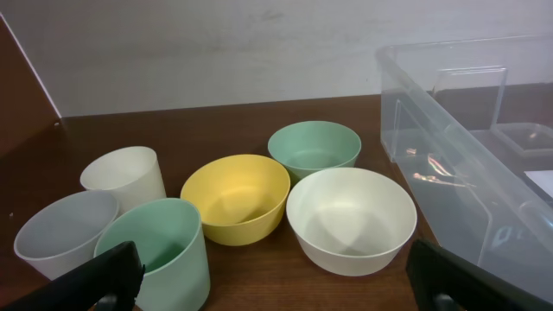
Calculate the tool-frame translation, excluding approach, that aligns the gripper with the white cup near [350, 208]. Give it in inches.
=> 3.3 to the right, 4.8 down
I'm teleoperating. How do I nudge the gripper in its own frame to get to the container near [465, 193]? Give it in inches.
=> 5.6 to the right, 1.8 down, 4.2 forward
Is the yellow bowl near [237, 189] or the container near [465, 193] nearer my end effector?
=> container
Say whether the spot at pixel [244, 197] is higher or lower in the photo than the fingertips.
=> Higher
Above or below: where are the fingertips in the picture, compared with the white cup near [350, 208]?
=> Below
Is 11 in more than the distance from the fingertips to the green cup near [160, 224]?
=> Yep
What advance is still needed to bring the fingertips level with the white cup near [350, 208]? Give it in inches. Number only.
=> 7.5
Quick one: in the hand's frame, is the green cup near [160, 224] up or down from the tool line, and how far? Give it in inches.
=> 3.6 down
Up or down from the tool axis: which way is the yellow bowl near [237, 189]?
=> down
